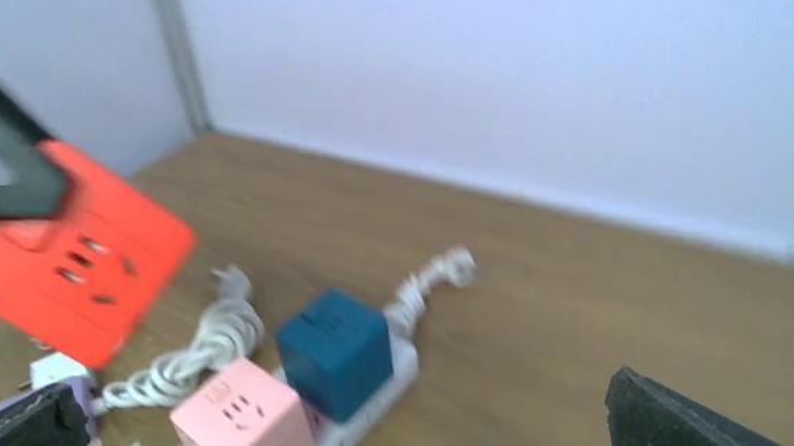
Tell me: which way should the gripper move sideways to line up with the pink cube at (245,432), left or right? left
If the gripper travels 70 millimetres the way it's pointing, do its fingertips pass the point level with the pink cube at (245,432)? Answer yes or no. no
If the gripper has to reach the pink cube at (245,432), which way should it move vertically in the image, up or down? down
Imagine sliding the pink cube at (245,432) to where the blue cube at (335,343) is: how far left/right, up/down and forward/back does it go, by the camera's axes? I need it in mm. Positive means right and up and forward. [+50, +40, +51]
